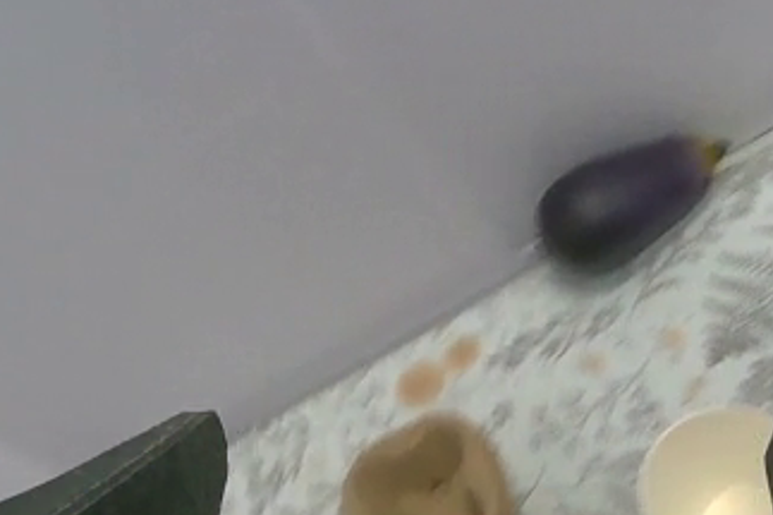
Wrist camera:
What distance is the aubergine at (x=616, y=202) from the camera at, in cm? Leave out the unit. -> 64.8
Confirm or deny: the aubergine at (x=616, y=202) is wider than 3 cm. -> yes
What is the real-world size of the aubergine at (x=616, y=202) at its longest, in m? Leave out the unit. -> 0.143
